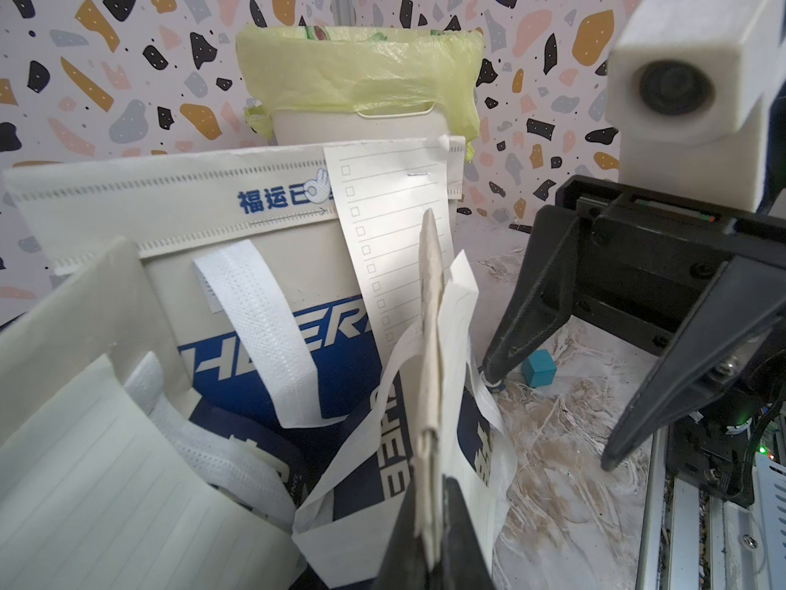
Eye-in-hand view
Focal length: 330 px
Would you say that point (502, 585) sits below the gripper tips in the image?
yes
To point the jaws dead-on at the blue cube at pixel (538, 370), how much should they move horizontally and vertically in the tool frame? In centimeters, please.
11.7 to the right and 14.6 down
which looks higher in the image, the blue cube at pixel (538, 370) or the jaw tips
the blue cube at pixel (538, 370)
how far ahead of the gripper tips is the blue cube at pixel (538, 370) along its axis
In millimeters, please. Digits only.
247
